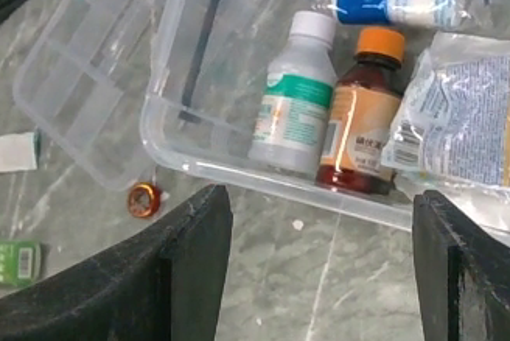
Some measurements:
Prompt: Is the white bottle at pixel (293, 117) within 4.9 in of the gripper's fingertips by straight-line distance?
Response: No

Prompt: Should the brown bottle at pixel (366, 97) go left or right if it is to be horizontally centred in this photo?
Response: left

